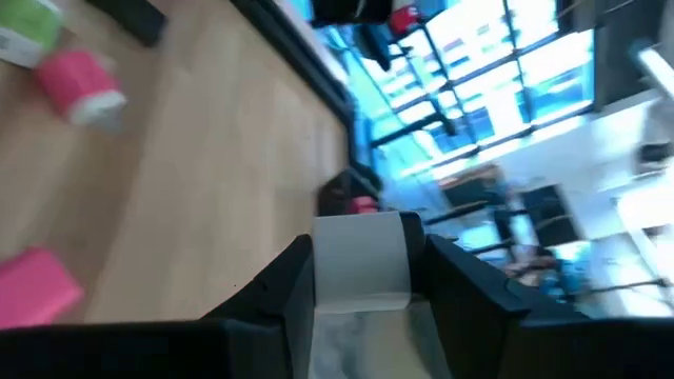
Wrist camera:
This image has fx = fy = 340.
The pink block seen at (40, 291) lies ahead of the gripper tips, along the gripper axis, by 2.8 centimeters.
For the TCP to aim directly at the pink block seen at (40, 291), the required in-plane correction is 14.6 centimeters to the left and 3.9 centimeters down.
